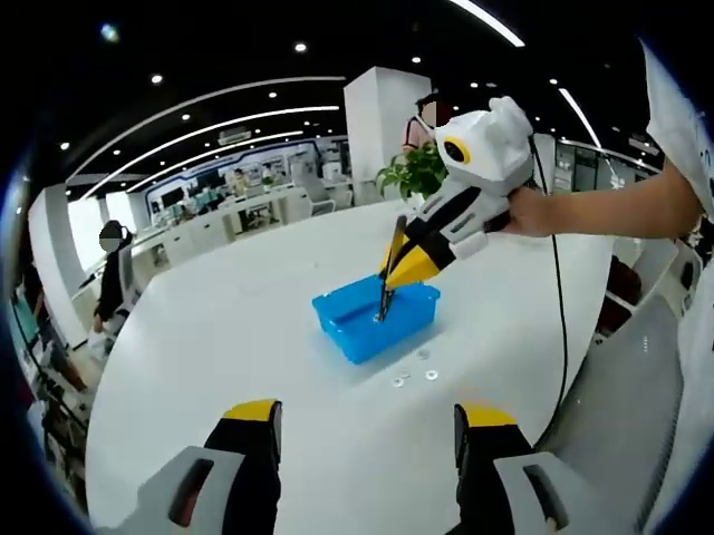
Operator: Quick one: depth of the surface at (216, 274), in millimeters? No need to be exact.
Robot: 642 mm
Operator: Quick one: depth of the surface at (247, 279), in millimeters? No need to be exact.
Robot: 585 mm
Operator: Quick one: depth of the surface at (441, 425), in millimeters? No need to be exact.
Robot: 222 mm
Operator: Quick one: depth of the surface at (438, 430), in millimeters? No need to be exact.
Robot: 216 mm
